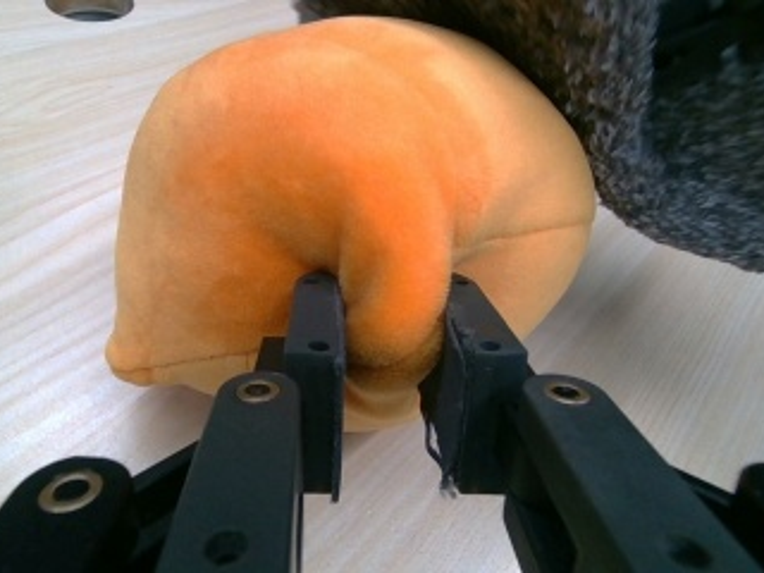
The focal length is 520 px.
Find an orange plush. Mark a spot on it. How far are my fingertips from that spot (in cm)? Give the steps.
Where the fingertips would meet: at (380, 321), depth: about 11.4 cm
Orange plush: at (356, 204), depth: about 8.0 cm
Ahead = object depth - fingertip depth = 8.0 - 11.4 = -3.4 cm
Right of the fingertips: about -0.6 cm
Down from the fingertips: about -2.0 cm
Straight-line distance = sqrt(ahead^2 + right^2 + down^2) = sqrt((-3.4)^2 + (-0.6)^2 + (-2.0)^2) = 4.0 cm
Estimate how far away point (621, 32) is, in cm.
11.5
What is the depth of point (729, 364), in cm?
22.5
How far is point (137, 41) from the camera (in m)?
0.293
